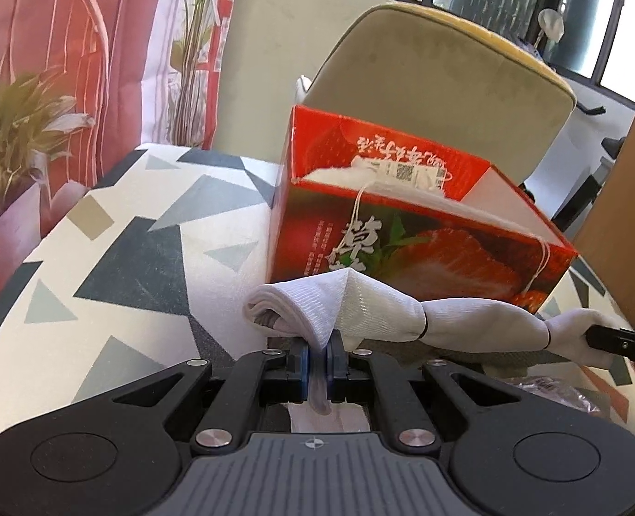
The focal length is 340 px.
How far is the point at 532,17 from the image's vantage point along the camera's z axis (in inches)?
54.81

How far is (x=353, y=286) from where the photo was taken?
0.539ft

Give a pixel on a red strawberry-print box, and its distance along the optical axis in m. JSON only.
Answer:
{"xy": [414, 229], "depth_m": 0.258}

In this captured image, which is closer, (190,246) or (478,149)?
(190,246)

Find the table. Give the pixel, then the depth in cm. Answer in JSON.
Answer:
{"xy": [114, 266], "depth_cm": 29.1}

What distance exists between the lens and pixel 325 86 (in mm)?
497

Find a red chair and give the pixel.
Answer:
[35,36]

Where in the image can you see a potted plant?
[2,136]

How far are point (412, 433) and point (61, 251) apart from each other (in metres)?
0.362

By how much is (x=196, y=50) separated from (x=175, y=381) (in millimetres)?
700

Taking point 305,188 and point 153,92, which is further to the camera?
point 153,92

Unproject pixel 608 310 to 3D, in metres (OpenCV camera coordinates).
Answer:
(0.550, 0.100, 0.471)

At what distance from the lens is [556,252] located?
0.916ft

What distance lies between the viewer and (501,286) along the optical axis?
30.2 centimetres

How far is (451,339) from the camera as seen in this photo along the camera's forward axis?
184 mm

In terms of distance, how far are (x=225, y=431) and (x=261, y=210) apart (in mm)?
388

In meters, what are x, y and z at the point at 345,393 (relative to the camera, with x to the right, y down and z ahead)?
(0.008, 0.040, 0.097)

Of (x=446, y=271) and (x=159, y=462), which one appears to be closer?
(x=159, y=462)

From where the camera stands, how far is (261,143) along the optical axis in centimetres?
169.1

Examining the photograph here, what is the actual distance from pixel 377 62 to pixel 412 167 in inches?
6.33

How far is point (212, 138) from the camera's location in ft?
2.839
